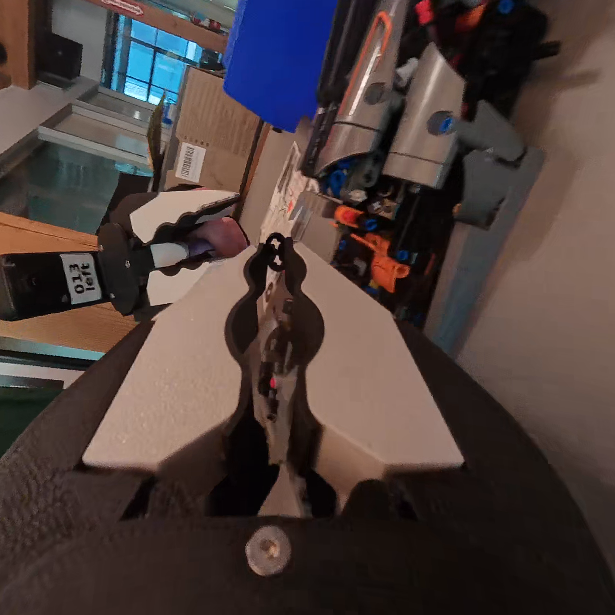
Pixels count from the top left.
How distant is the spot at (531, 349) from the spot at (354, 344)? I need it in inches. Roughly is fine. 3 inches
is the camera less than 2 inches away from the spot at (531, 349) nope
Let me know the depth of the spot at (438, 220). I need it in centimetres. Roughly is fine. 17 centimetres
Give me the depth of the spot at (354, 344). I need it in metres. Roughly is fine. 0.09 metres
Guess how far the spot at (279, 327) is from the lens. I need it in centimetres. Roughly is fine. 23 centimetres
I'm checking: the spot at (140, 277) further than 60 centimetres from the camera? nope
